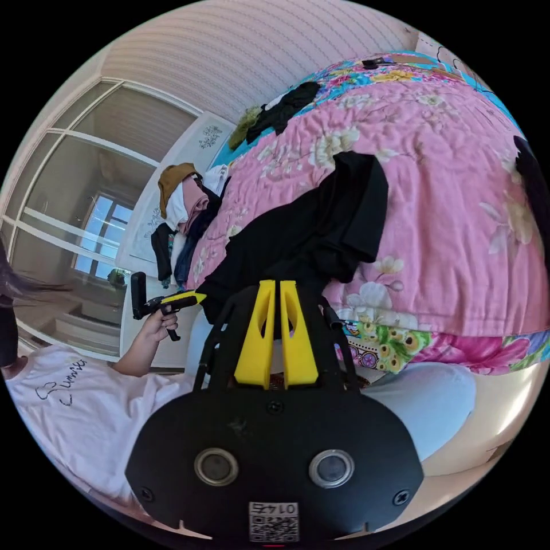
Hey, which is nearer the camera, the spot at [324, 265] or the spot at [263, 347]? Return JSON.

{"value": "spot at [263, 347]"}

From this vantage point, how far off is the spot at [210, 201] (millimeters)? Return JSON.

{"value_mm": 614}

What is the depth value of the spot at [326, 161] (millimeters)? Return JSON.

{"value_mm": 304}

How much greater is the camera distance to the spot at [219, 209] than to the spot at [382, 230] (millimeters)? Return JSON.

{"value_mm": 481}

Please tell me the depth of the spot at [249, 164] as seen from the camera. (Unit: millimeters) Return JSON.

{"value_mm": 583}

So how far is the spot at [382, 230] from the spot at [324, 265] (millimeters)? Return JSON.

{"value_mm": 100}

